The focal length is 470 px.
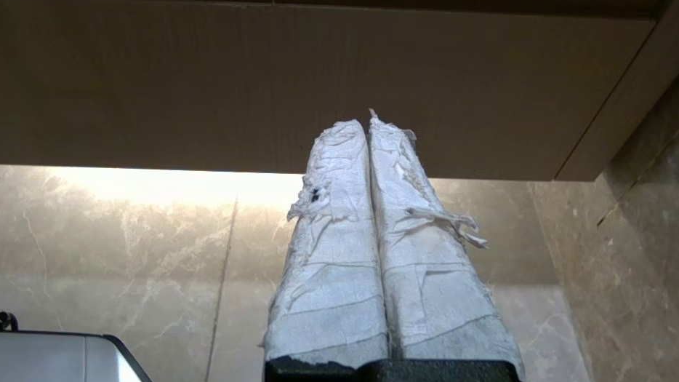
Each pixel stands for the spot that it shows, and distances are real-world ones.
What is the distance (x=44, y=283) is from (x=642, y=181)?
2.942 ft

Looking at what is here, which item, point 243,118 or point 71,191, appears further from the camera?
point 71,191

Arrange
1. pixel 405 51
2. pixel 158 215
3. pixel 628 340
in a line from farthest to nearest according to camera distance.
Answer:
pixel 158 215 > pixel 628 340 > pixel 405 51

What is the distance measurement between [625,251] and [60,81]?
0.745 meters

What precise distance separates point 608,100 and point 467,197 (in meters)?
0.365

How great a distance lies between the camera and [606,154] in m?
0.625

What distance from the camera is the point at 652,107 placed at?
21.95 inches

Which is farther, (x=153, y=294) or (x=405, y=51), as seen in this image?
(x=153, y=294)

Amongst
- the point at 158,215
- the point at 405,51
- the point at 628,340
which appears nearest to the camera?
the point at 405,51

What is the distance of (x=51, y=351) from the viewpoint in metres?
0.466

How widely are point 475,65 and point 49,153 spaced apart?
559 mm

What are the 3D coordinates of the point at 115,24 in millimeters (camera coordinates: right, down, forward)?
(-228, -170, 461)

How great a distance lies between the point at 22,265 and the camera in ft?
2.521

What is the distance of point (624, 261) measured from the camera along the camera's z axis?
644mm

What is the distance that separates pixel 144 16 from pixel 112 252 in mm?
479

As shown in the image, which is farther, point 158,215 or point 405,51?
point 158,215

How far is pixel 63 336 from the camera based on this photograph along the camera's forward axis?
18.78 inches

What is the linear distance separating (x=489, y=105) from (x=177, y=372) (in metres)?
0.572

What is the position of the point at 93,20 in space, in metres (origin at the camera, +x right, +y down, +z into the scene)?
(-0.249, -0.173, 0.456)

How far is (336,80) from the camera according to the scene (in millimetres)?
522

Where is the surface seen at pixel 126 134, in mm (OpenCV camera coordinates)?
(-272, -73, 587)

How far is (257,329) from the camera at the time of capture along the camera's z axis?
2.398ft

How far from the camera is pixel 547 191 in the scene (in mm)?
833
